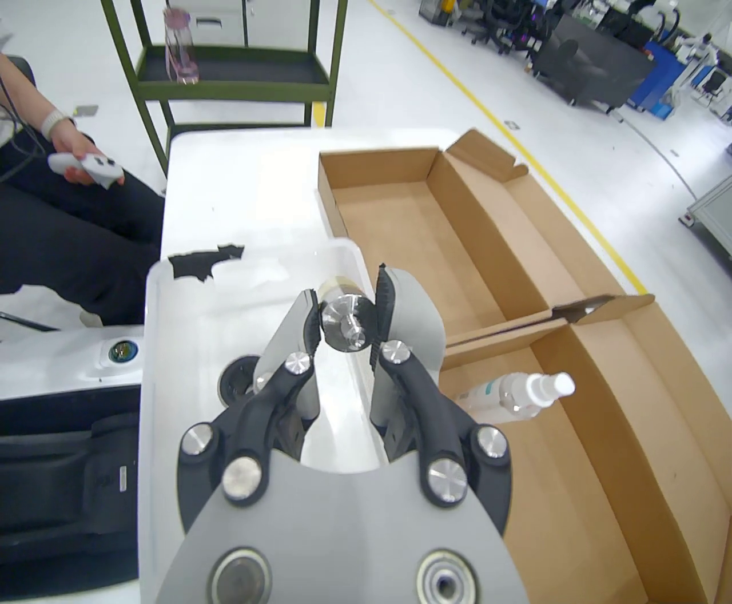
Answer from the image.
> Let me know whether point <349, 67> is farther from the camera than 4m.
nope
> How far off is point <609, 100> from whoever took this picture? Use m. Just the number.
2.47
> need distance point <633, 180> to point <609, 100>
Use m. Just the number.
1.24
